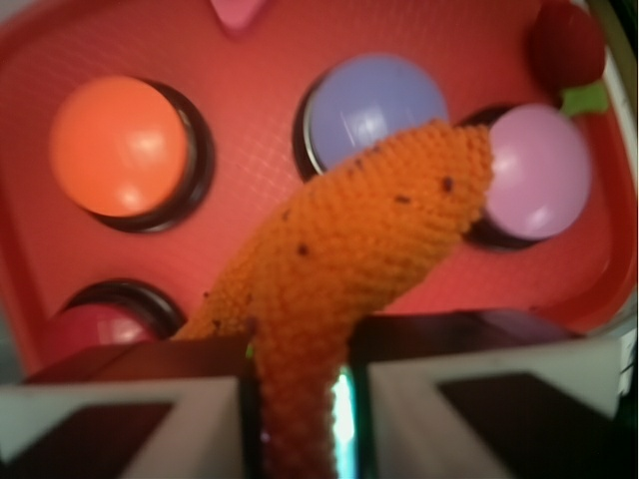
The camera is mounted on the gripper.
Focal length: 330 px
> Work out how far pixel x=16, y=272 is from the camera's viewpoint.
0.191 m
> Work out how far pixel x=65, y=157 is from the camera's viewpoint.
0.159 m
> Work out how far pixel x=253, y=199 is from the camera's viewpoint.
0.199 m
